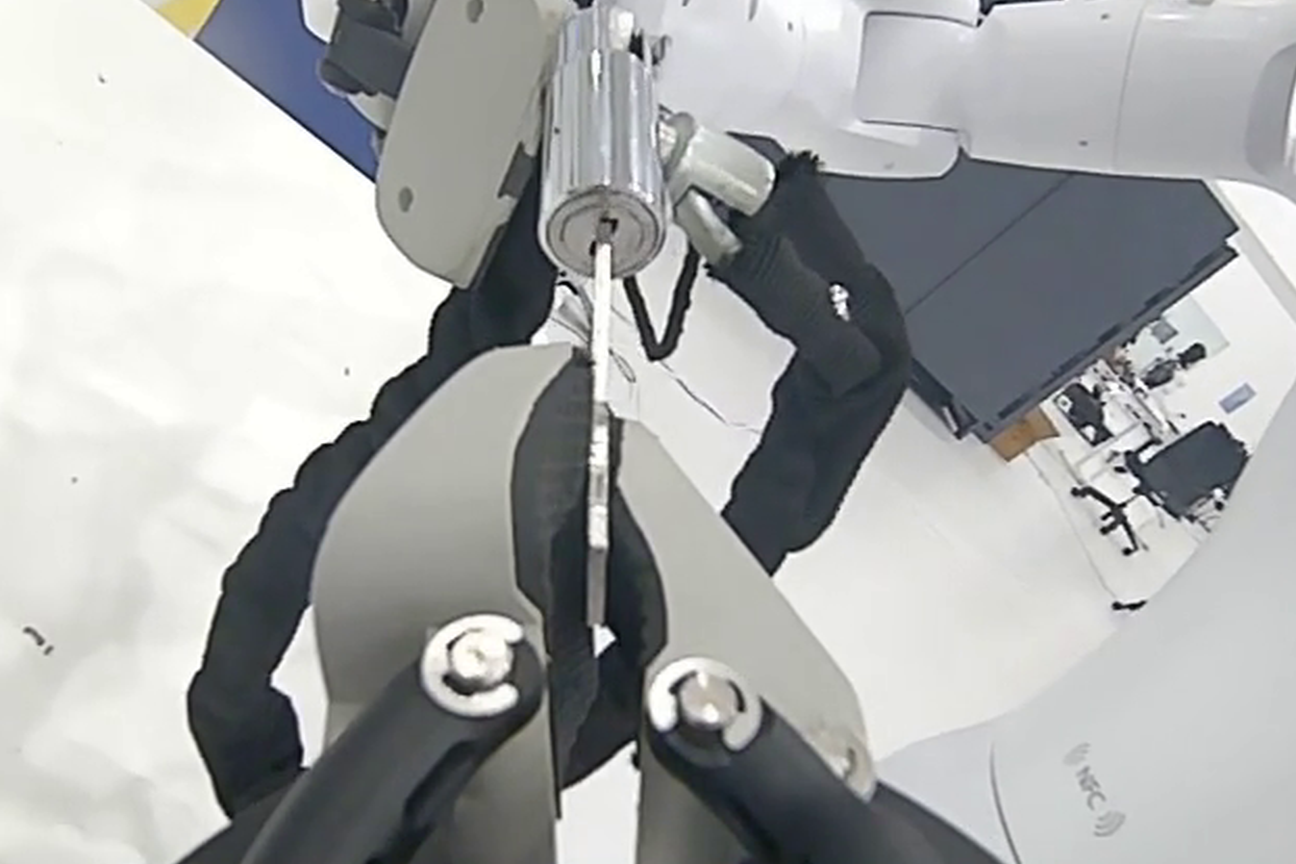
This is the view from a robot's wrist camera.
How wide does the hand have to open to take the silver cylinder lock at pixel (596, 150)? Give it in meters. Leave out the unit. 0.02
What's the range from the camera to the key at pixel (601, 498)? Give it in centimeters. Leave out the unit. 12
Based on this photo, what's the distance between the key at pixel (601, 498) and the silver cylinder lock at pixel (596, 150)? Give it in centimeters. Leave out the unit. 6
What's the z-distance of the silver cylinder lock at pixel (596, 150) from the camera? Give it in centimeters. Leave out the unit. 15
